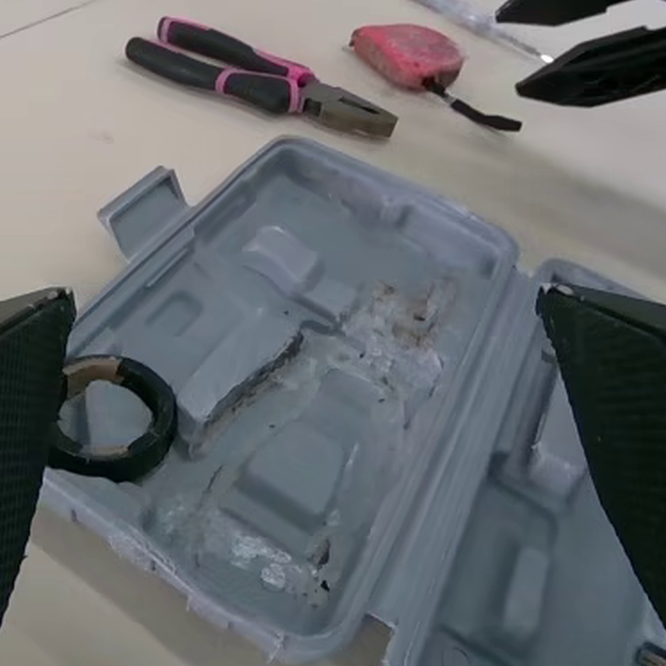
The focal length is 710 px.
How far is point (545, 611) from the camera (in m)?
0.194
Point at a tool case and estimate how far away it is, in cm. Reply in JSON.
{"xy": [376, 460], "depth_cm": 22.3}
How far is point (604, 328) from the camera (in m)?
0.086
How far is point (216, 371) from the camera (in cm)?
23.2
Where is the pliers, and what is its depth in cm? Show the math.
Location: (262, 81)
Edges: (142, 37), (395, 123)
Size in pixels = sqrt((395 - 142)**2 + (123 - 37)**2) = 267 px
Real size ~ 15.1 cm
Distance from the camera = focal length * real size / size in pixels = 710 * 15.1 / 267 = 40.2 cm
